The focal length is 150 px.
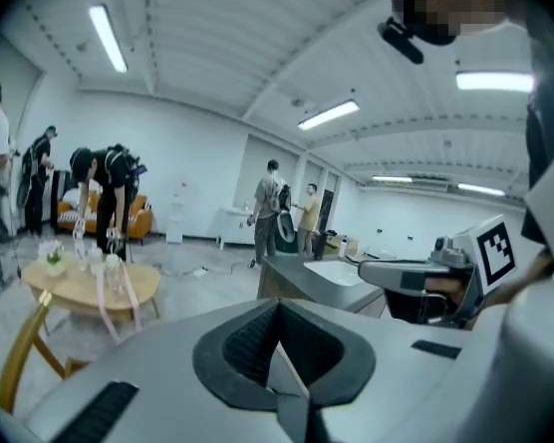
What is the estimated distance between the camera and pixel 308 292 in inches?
19.63

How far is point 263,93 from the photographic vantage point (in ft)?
6.170

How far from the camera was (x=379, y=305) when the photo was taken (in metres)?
0.719

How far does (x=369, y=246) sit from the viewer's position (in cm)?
497.2

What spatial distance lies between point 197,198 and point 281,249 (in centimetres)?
209.9

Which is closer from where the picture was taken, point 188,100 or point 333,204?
point 188,100

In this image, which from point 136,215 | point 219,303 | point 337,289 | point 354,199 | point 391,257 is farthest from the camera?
point 354,199

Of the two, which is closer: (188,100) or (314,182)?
(188,100)

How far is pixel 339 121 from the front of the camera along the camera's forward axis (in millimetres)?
2443

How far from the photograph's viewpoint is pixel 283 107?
7.894 feet

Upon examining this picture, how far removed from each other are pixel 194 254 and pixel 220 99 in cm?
291.9

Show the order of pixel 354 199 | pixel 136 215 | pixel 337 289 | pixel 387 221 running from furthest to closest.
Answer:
pixel 354 199
pixel 387 221
pixel 136 215
pixel 337 289

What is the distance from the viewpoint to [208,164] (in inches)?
108.68

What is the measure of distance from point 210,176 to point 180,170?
0.593 metres

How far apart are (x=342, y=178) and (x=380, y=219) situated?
200.9 cm

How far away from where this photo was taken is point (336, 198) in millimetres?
4843

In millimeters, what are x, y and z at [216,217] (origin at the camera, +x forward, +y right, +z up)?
(3041, -1269, 89)

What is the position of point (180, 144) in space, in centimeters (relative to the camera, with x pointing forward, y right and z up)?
(241.2, -182.1, 147.6)

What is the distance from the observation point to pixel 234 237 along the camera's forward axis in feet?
9.463

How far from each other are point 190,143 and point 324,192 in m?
3.854

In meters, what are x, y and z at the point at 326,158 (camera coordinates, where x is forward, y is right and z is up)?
(4.085, 1.424, 1.826)

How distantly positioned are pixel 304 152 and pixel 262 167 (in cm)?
130.3
